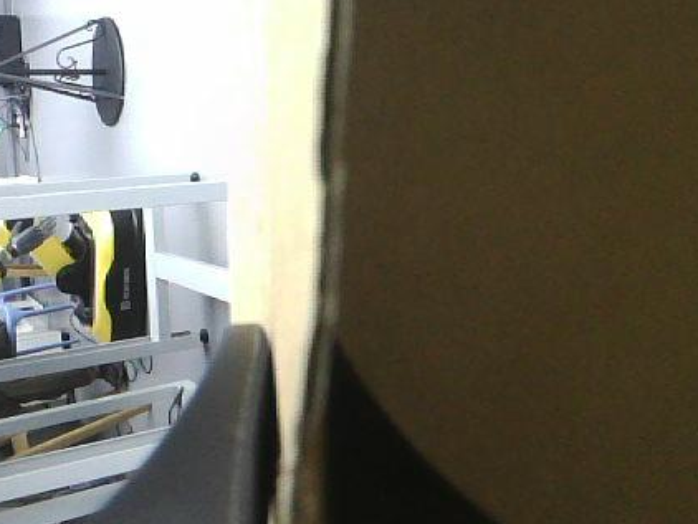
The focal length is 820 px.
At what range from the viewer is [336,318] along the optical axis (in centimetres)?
10.8

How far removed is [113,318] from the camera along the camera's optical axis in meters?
2.276

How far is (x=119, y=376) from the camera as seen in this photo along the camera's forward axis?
2371 millimetres

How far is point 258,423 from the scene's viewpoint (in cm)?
9.1

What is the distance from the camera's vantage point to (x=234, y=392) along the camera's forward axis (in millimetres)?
96

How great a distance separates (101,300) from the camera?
2.242 m

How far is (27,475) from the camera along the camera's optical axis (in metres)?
1.307

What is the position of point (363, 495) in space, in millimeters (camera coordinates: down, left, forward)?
(21, -1, 78)

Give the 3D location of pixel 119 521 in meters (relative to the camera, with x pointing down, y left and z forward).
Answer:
(0.022, 0.020, 0.072)

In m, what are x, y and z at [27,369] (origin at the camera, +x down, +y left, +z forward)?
(0.251, 0.747, 1.892)

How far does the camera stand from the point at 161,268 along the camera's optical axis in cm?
220.6

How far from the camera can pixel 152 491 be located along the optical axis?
0.077 metres
